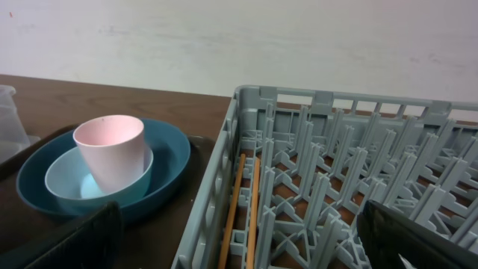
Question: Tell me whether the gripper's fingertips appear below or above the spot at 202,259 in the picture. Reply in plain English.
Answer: In the picture, the gripper's fingertips are above the spot at 202,259.

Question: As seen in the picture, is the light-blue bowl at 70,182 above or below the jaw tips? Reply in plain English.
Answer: In the picture, the light-blue bowl at 70,182 is above the jaw tips.

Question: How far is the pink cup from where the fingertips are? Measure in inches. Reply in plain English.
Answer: My estimate: 10.9 inches.

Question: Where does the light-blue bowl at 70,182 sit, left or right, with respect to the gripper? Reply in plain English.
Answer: Looks like left.

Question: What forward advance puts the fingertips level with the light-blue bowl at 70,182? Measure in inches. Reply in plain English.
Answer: Something like 7.0 inches.

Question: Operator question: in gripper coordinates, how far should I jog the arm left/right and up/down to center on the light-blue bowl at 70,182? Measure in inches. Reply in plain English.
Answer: Shift 8.3 inches left and 4.4 inches down.

